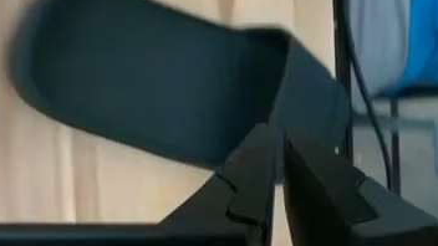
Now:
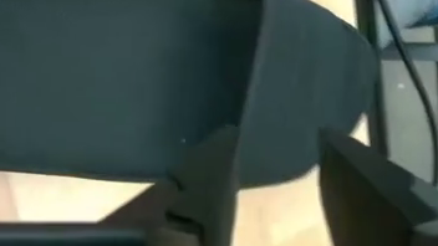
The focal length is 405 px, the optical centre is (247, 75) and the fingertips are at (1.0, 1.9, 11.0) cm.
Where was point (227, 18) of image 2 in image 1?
[257, 60]
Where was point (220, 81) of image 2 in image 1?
[247, 105]
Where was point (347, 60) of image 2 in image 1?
[331, 104]
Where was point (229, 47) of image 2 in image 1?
[256, 81]
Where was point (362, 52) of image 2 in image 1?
[341, 100]
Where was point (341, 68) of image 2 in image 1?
[327, 108]
